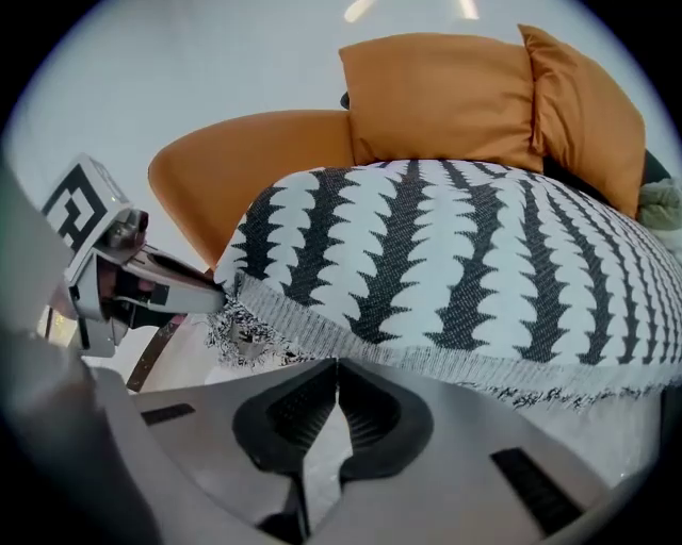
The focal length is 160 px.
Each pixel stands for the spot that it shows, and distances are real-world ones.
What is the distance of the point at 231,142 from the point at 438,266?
27.2cm

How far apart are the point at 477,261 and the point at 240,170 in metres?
0.276

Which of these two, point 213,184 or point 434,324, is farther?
point 213,184

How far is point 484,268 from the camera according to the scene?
77mm

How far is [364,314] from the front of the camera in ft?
0.379

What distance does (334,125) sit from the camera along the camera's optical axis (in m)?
0.309

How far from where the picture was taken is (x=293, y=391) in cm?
6.3

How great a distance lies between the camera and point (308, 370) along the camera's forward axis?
0.274 ft

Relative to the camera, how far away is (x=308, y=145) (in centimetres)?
25.6

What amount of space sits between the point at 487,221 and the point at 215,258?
29.2 cm

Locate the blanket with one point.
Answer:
(458, 257)

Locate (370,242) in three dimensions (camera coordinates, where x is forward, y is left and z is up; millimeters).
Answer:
(120, -22, 24)

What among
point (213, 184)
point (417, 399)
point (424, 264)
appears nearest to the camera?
point (417, 399)

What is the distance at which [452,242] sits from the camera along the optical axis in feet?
0.340

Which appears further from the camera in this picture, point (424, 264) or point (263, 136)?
point (263, 136)

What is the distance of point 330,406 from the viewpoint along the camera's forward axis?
9.2 cm

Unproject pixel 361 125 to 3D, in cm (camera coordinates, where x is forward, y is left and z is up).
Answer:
(32.3, -5.2, 38.1)

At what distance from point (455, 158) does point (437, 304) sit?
0.397m
